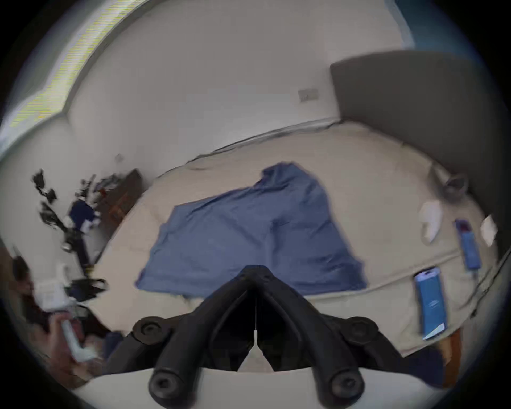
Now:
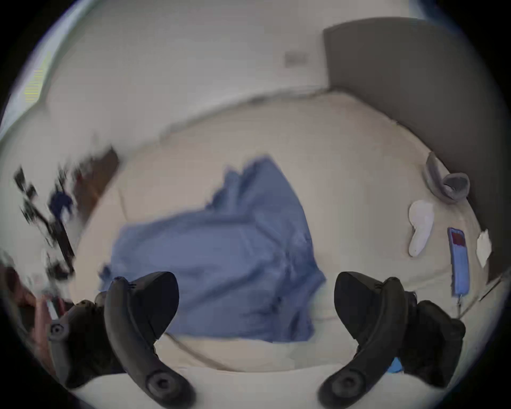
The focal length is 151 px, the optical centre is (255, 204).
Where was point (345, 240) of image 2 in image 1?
[380, 236]
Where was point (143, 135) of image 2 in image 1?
[167, 162]
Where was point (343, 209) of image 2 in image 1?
[374, 215]
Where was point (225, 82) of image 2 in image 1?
[248, 115]
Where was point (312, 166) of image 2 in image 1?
[343, 186]
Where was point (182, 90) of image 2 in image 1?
[209, 121]
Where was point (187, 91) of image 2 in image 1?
[213, 122]
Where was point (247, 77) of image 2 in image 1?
[268, 111]
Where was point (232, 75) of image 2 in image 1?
[254, 109]
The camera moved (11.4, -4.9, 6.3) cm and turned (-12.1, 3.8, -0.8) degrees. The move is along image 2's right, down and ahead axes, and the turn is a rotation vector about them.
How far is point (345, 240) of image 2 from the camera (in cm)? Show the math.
In image 1: (380, 236)
Lens distortion: too large to triangulate
Depth: about 24.6 cm
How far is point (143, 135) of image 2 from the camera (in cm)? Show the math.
In image 1: (167, 162)
Lens distortion: too large to triangulate
Depth: about 112.5 cm
